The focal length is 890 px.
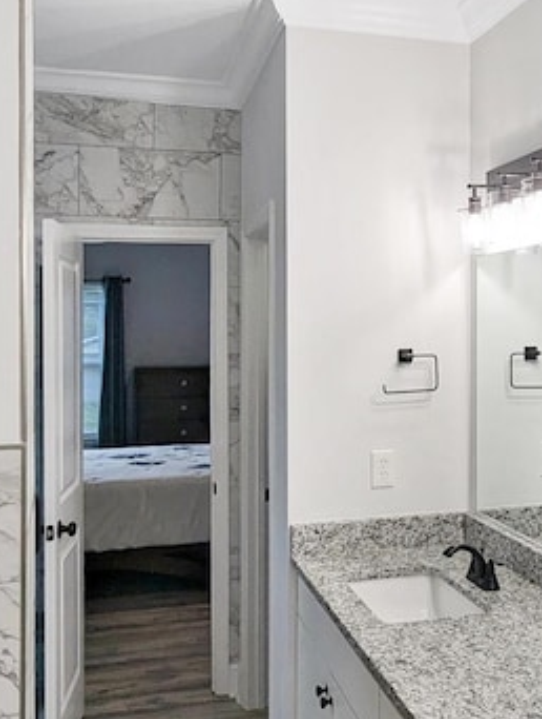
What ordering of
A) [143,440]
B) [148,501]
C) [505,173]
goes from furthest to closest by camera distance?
[143,440], [148,501], [505,173]

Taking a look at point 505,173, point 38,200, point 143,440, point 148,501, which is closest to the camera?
point 505,173

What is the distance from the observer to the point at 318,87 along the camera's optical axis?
9.30 feet

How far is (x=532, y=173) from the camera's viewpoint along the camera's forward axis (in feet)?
7.90

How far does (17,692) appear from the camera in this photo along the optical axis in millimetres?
2002

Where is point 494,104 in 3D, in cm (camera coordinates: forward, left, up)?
(277, -69, 77)

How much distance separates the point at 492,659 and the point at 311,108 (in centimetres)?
176

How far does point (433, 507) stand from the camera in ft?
9.38

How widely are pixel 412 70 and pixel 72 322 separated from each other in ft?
5.63

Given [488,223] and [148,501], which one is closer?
[488,223]

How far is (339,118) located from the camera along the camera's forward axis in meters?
2.84

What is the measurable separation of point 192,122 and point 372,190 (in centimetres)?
127

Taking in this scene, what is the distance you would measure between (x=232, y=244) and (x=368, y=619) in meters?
2.13

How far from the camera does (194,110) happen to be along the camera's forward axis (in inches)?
153

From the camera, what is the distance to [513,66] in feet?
8.70

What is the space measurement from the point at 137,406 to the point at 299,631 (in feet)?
20.3

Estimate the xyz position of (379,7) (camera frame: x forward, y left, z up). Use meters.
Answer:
(2.83, -0.34, 1.05)

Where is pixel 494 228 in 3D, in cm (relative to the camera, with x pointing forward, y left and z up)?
(267, -68, 38)

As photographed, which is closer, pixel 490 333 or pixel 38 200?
pixel 490 333

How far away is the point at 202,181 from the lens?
3872mm

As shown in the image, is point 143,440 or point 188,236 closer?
point 188,236

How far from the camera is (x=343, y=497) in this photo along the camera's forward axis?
9.15 feet

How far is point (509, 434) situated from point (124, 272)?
21.6ft
